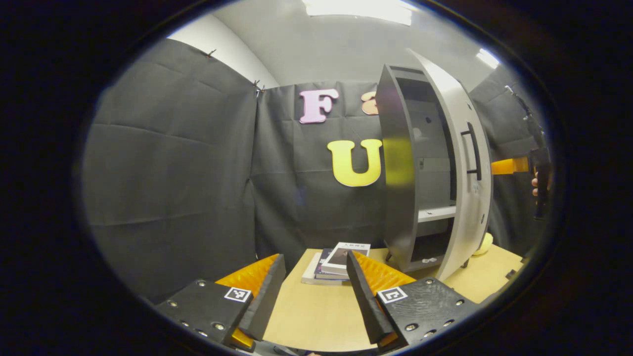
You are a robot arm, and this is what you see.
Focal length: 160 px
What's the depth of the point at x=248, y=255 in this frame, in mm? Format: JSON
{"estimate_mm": 842}

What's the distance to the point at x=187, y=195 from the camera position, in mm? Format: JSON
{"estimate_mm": 543}

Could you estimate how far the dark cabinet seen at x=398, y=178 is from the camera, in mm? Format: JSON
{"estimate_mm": 543}

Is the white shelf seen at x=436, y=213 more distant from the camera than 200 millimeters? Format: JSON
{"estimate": true}

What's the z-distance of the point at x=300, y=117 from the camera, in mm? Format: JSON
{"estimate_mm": 1047}

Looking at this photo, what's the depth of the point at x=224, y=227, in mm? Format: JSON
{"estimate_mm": 733}

